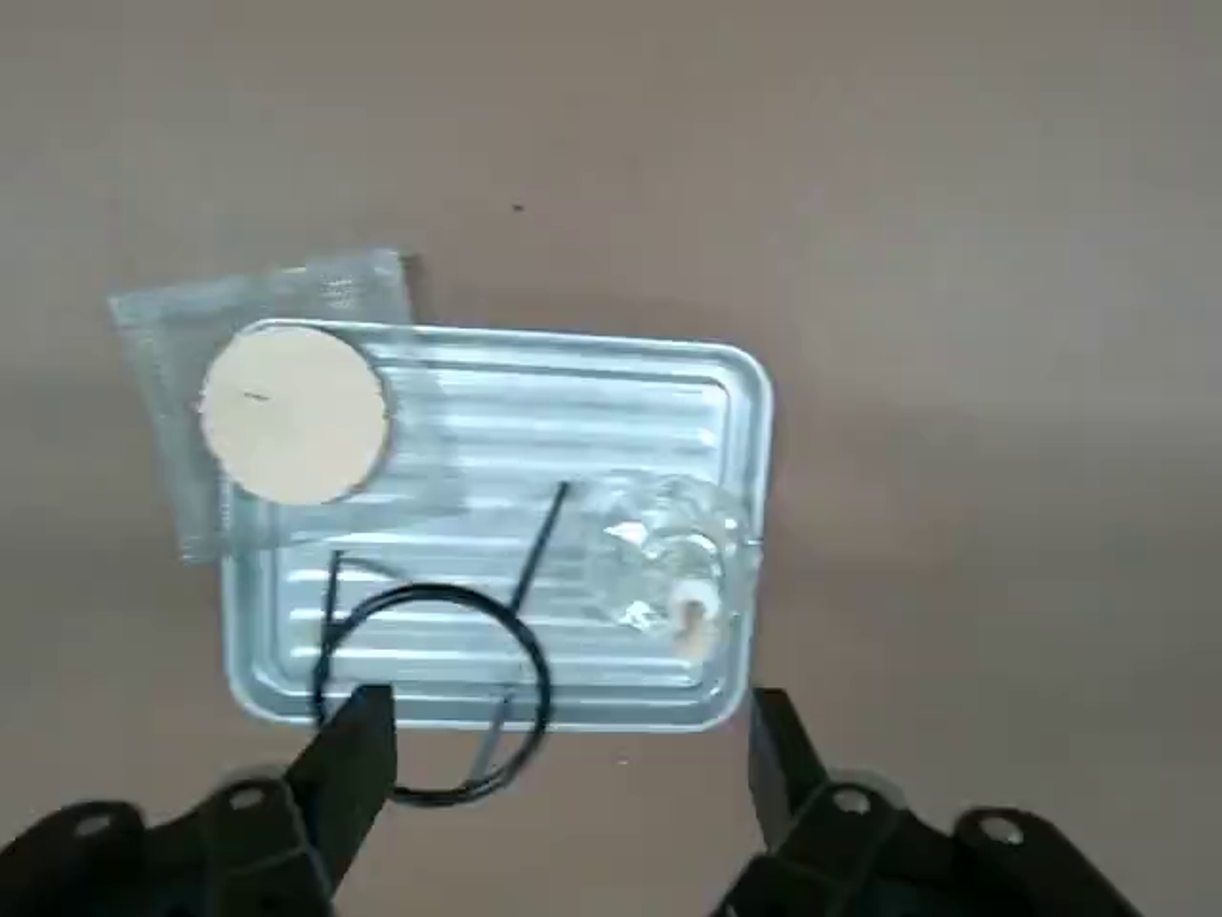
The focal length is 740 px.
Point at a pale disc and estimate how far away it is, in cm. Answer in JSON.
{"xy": [294, 421], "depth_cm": 34.3}
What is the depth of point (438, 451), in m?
0.360
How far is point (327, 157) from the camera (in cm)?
33.7
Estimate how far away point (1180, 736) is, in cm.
41.9
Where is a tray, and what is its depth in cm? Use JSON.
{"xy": [545, 409], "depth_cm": 36.1}
